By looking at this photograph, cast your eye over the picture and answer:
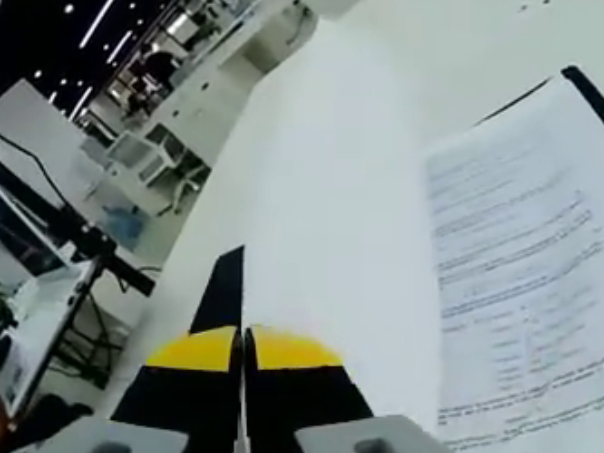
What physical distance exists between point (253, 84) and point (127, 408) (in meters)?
2.853

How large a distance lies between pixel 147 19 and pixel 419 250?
5.924 m

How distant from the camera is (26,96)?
3.833m

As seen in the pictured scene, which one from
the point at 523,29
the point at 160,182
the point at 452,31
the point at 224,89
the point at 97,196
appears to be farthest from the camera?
the point at 97,196

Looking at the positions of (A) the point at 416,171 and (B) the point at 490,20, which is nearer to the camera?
(A) the point at 416,171

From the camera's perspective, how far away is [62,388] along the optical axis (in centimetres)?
144.5

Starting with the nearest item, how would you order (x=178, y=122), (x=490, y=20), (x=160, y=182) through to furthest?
1. (x=490, y=20)
2. (x=178, y=122)
3. (x=160, y=182)

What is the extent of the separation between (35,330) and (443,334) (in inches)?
24.17

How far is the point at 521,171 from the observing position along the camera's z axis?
0.250 m

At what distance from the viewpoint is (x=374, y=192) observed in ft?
1.226

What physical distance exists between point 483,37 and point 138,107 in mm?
5042

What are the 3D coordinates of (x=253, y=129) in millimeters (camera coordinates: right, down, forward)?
(-108, -217, 835)

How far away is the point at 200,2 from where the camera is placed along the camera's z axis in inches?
192.09

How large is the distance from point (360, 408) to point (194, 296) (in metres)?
0.480

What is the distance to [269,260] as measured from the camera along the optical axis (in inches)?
17.55

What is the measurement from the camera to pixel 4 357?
1.823ft

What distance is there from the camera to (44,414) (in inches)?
48.68

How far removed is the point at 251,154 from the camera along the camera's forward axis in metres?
0.736

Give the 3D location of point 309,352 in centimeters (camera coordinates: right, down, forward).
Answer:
(0.3, 3.3, 9.8)

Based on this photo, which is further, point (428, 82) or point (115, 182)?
point (115, 182)

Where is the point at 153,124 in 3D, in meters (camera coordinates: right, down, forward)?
(-1.273, -0.871, 3.029)

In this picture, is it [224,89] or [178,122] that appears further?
[178,122]

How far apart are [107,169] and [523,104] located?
3.734 metres
